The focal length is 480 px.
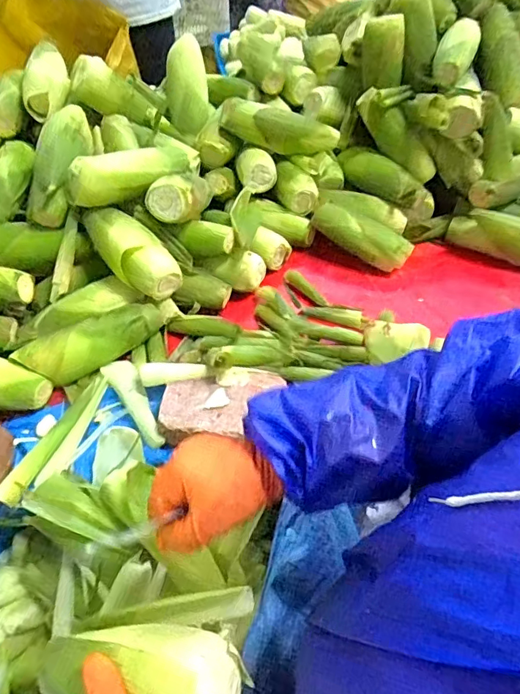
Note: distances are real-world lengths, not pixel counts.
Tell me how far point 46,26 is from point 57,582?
63.92 inches

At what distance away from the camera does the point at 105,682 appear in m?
0.351

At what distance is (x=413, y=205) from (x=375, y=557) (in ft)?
2.377

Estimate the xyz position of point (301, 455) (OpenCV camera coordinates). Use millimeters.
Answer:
(32, 83, 372)

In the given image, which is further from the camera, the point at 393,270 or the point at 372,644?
the point at 393,270

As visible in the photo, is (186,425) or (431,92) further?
(431,92)

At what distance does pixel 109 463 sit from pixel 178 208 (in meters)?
0.386

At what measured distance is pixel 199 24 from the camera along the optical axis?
239.1 centimetres

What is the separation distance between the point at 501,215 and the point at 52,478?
2.648 ft

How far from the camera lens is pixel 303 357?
69.9 centimetres

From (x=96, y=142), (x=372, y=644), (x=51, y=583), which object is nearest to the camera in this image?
(x=372, y=644)

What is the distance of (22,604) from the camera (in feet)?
1.942

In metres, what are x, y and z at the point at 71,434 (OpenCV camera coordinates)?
(-0.249, 0.116, 0.638)

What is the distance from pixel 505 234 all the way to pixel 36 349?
0.775m

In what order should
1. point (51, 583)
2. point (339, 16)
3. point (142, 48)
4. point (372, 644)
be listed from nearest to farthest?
point (372, 644) < point (51, 583) < point (339, 16) < point (142, 48)

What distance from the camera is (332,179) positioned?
913mm

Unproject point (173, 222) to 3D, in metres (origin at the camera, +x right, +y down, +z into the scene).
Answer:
(-0.137, -0.196, 0.762)

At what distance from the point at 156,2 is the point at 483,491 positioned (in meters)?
1.682

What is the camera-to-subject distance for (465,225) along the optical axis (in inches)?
34.42

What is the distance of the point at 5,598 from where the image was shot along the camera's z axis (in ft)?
1.924

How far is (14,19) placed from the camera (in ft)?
4.617

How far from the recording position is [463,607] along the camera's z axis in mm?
215

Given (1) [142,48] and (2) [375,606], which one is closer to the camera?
(2) [375,606]
